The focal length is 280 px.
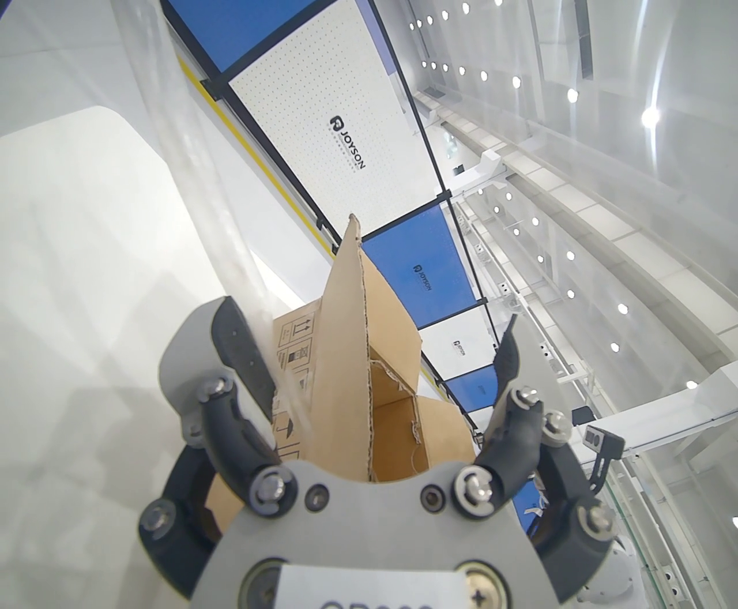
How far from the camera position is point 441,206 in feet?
7.825

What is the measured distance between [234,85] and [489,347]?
385.6 cm

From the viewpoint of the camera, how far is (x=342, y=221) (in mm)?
2407

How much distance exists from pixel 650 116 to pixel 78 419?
816.0 cm

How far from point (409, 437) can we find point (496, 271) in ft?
30.147

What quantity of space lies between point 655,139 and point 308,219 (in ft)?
23.306

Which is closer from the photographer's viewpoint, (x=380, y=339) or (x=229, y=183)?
(x=380, y=339)

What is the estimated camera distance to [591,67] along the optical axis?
18.057 feet

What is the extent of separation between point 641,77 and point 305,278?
741.5cm

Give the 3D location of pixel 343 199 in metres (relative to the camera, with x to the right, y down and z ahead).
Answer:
(-0.272, -0.870, 2.277)

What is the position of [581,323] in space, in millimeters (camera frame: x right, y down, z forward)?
(6042, 562, 7980)

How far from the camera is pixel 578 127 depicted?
6.615 m

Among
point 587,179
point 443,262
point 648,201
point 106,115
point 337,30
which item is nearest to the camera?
point 106,115

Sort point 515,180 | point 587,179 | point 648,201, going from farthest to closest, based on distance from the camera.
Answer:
point 515,180, point 587,179, point 648,201

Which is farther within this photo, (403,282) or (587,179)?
(587,179)

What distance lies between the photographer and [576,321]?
8.043 meters

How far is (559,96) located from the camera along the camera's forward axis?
21.708 ft

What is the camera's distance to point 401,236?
2.562 meters

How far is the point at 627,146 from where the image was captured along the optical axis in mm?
5596

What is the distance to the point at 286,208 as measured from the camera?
2.070 m

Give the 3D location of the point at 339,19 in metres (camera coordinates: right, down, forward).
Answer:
(-0.225, -1.665, 1.511)

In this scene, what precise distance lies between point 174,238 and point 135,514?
0.315 metres

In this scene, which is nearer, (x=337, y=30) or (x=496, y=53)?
(x=337, y=30)
